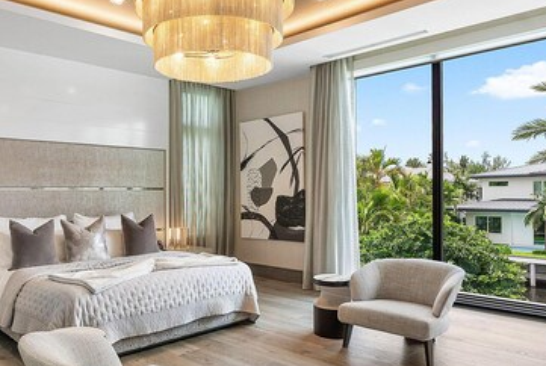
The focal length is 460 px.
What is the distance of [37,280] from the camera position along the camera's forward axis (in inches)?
132

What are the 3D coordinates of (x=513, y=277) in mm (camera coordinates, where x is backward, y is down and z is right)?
(-5125, 987, 2435)

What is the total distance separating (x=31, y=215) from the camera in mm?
4686

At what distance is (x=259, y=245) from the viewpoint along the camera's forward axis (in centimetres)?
680

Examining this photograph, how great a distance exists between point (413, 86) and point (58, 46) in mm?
4043

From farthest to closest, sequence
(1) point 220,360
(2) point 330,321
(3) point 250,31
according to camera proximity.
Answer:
(2) point 330,321 > (1) point 220,360 > (3) point 250,31

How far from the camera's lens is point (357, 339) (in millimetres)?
3990

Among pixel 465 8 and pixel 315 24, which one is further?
pixel 315 24

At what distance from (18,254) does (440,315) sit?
11.4 ft

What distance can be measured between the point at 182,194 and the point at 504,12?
4075 mm

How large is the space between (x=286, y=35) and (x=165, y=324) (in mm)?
3367

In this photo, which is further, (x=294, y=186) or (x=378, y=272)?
(x=294, y=186)

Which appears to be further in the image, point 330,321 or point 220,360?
point 330,321

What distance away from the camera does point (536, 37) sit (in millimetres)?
4763

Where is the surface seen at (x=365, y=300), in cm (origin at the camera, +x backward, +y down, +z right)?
(-389, 97, 73)

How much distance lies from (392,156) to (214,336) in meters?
3.17

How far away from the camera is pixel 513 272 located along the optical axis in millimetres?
5123

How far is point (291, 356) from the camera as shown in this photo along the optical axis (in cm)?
351

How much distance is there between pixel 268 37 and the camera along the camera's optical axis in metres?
2.92

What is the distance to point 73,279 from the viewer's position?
3267 mm

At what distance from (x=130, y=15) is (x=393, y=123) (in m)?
3.31

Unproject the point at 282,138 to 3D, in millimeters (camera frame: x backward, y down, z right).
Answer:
(-6531, -619, 91)

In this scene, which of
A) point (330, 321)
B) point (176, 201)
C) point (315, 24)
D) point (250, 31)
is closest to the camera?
point (250, 31)
